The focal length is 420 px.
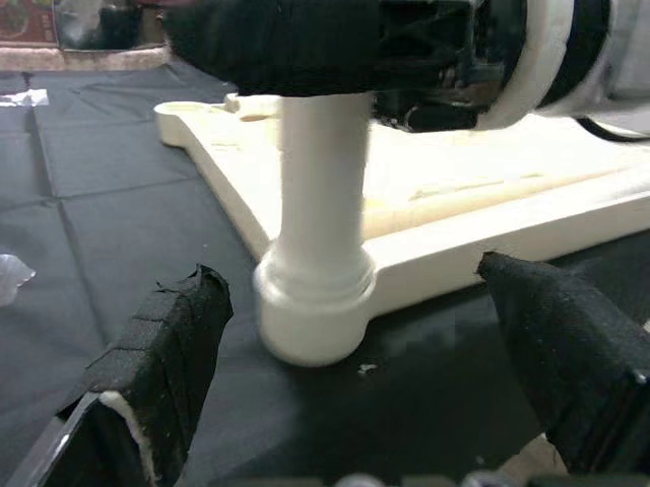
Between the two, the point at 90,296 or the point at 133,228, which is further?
the point at 133,228

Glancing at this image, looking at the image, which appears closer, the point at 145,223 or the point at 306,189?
the point at 306,189

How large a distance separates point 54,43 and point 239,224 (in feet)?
3.343

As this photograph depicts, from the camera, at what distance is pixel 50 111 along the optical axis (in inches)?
20.53

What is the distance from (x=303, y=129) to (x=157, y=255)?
17.4 centimetres

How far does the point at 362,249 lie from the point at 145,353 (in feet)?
0.424

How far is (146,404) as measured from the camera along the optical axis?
0.064 meters

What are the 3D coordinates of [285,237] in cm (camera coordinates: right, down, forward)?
(-1.8, -0.3, 17.4)

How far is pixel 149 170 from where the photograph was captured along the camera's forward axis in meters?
0.385

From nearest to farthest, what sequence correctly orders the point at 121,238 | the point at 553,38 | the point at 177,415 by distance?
the point at 177,415
the point at 553,38
the point at 121,238

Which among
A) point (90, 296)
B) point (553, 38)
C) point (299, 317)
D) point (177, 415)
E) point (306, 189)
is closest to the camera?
point (177, 415)

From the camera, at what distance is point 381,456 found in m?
0.173

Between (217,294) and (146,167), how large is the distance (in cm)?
34.4

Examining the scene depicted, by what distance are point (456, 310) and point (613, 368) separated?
18.4 centimetres

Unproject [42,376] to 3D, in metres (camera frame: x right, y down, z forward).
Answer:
(-0.128, 0.058, 0.182)

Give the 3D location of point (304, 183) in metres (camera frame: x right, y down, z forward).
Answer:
(-0.009, -0.023, 0.152)

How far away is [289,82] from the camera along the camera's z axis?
3.55 inches

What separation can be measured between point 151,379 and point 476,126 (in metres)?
0.120

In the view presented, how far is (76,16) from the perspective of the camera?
3.172 ft

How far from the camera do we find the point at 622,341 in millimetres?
64

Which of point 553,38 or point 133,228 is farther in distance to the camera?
point 133,228

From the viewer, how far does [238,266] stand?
0.266m

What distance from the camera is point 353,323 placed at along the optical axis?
0.192m
